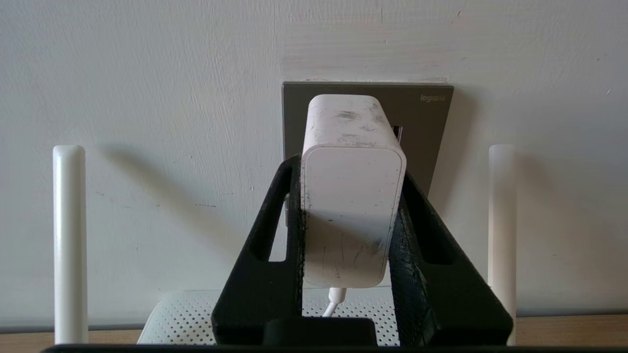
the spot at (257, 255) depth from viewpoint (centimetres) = 8.5
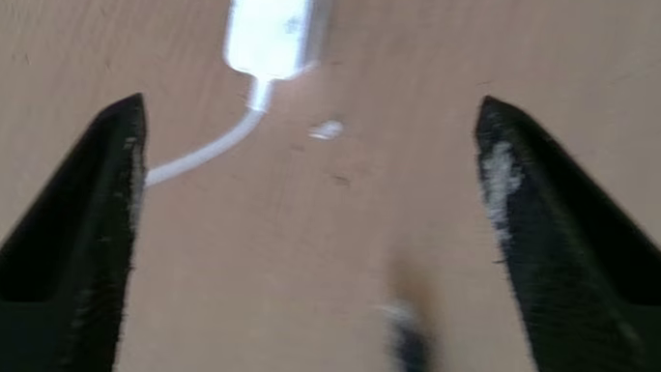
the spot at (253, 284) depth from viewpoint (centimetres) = 27.7
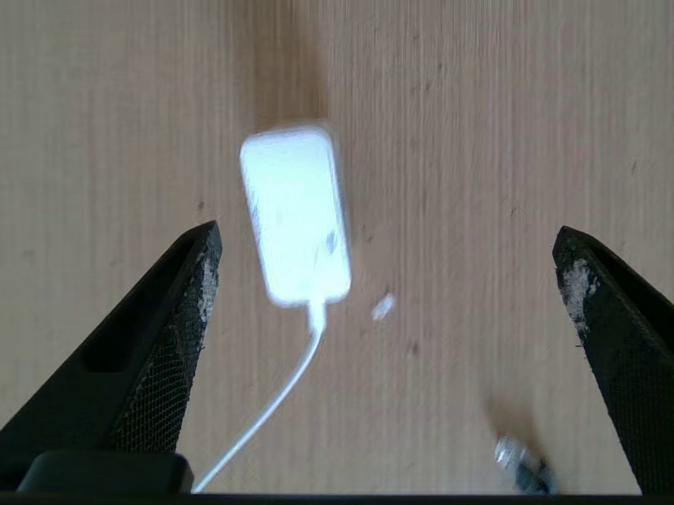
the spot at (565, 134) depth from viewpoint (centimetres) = 20.6
